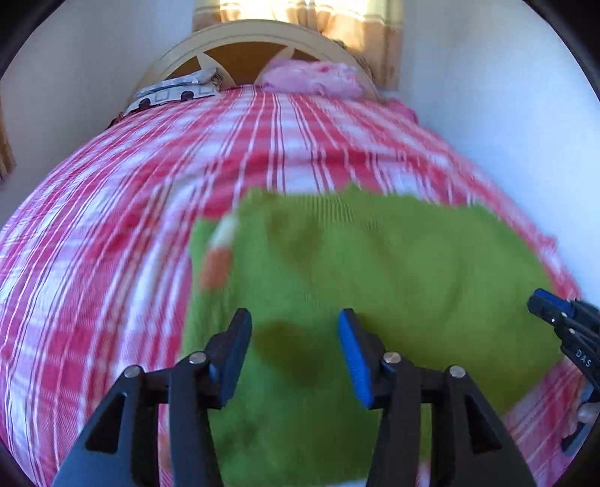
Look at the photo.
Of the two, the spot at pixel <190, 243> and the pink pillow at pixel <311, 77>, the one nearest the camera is the spot at pixel <190, 243>.
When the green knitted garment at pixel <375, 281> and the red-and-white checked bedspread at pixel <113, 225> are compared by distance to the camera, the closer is the green knitted garment.
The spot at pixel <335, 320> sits 140 millimetres from the camera.
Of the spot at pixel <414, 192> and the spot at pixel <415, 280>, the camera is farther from the spot at pixel <414, 192>.
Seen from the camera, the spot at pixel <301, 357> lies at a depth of 127 millimetres.
